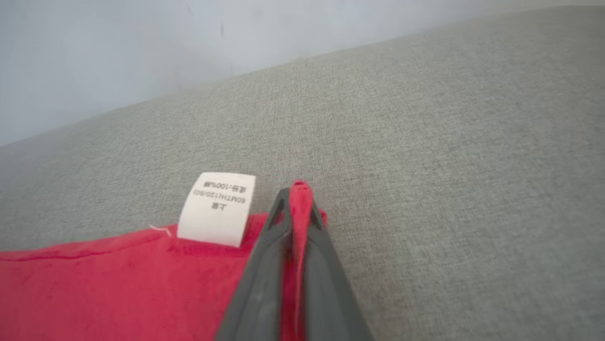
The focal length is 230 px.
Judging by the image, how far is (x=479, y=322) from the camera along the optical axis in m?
0.073

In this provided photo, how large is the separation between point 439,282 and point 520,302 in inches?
1.00

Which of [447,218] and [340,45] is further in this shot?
[340,45]

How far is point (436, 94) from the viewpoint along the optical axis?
153 mm

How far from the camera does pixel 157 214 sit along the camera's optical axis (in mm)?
116

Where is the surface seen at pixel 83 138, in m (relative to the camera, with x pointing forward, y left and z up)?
(0.179, 0.173, 0.024)

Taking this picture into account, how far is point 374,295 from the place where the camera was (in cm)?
8.2

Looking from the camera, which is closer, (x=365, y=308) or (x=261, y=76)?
(x=365, y=308)

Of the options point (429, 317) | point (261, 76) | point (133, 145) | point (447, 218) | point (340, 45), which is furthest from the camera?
point (340, 45)

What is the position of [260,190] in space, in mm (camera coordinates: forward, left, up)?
(117, 21, -11)

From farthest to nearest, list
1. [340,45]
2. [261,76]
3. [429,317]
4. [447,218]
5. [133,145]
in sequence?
[340,45] > [261,76] > [133,145] > [447,218] > [429,317]

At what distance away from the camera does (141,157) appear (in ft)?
0.485

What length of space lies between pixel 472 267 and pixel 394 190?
1.62 inches

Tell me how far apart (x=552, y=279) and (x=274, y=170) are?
4.70 inches

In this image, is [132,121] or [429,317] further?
[132,121]

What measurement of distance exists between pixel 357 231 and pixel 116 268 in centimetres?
10.7

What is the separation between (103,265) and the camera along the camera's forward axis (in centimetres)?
10.2

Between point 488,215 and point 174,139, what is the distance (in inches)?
7.02

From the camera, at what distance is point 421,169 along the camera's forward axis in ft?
0.374

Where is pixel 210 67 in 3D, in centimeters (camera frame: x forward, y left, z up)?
(36.2, 14.3, 15.7)

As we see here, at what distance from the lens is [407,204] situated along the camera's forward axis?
4.05 inches

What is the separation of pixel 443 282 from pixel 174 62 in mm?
423

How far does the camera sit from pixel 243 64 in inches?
14.06
